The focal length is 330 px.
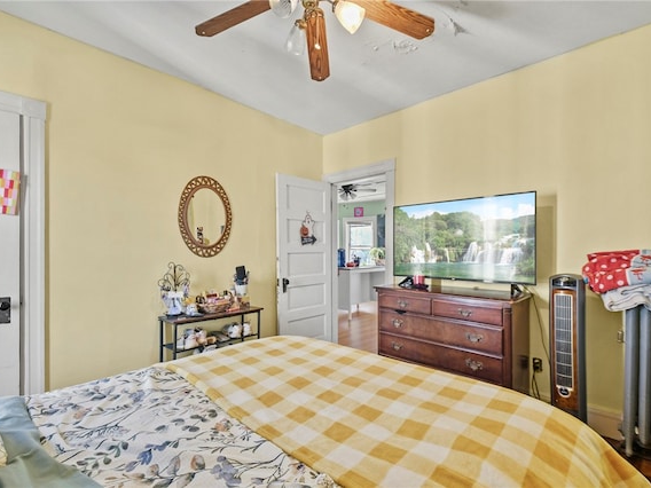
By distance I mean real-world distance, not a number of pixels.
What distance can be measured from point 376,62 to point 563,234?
190 cm

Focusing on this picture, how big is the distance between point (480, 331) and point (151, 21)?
120 inches

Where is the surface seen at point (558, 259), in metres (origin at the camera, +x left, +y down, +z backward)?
(-1.73, 0.11, -2.40)

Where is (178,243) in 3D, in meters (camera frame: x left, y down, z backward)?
(1.28, -0.01, -2.91)

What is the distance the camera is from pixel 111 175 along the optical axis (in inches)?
101

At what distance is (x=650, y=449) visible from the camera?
1915 millimetres

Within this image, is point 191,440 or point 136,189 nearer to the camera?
point 191,440

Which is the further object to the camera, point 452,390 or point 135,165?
point 135,165

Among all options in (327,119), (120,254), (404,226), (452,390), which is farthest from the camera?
(327,119)

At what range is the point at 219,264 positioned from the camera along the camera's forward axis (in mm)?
3189

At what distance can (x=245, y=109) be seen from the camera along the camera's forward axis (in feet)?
11.2

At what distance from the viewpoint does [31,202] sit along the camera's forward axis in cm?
222

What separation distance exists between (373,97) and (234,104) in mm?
1374

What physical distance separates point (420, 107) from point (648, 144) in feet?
5.80

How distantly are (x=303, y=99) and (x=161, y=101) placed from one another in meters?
1.25

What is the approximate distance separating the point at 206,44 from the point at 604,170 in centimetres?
290

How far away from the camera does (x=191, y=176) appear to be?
3012 millimetres

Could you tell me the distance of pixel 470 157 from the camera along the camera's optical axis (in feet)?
9.44

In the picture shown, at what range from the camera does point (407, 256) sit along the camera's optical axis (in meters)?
3.07

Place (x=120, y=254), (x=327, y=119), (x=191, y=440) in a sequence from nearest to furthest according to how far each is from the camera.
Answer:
(x=191, y=440)
(x=120, y=254)
(x=327, y=119)

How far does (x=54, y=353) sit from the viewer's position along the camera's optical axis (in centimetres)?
229

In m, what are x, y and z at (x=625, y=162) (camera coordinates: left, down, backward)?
(-1.98, -0.54, -2.13)
